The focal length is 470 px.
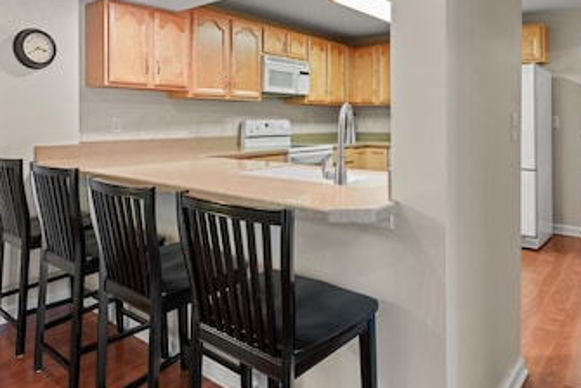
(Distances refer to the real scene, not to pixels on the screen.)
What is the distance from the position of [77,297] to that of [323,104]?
4420 millimetres

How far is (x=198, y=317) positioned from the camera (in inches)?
61.8

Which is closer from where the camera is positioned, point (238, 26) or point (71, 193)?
point (71, 193)

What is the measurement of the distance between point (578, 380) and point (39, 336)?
8.41 ft

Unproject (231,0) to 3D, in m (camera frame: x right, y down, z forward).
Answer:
(-0.55, -1.79, 4.05)

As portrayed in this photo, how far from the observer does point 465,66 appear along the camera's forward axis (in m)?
1.58

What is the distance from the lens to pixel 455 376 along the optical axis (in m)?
1.65

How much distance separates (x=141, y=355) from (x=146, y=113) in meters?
2.01

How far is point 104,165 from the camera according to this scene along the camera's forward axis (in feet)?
10.3

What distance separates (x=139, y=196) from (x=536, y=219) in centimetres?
402

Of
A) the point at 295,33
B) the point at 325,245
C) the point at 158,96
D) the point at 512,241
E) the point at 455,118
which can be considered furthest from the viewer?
the point at 295,33

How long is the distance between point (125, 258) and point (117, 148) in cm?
197

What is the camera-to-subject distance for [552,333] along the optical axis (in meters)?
2.95

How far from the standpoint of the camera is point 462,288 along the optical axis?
1.67m

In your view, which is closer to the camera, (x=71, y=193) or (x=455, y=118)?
(x=455, y=118)

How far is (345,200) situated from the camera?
1654mm

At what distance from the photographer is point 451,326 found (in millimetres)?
1594

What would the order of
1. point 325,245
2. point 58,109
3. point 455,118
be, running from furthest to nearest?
point 58,109
point 325,245
point 455,118

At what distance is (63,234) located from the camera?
2143mm

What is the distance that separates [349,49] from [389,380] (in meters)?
4.91

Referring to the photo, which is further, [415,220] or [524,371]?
[524,371]

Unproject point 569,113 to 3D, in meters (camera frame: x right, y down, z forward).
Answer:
(2.81, -0.87, 4.99)

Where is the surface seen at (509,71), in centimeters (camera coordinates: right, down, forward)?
(94, -55, 208)
